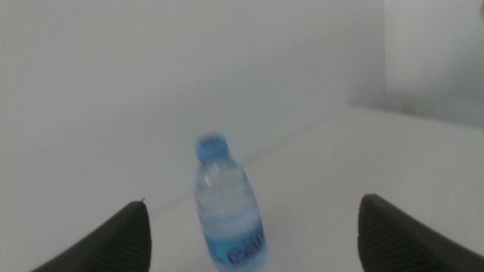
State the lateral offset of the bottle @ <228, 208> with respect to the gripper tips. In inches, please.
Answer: Left: 0.7 inches.
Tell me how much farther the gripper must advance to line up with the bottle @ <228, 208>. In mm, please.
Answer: ~189 millimeters.
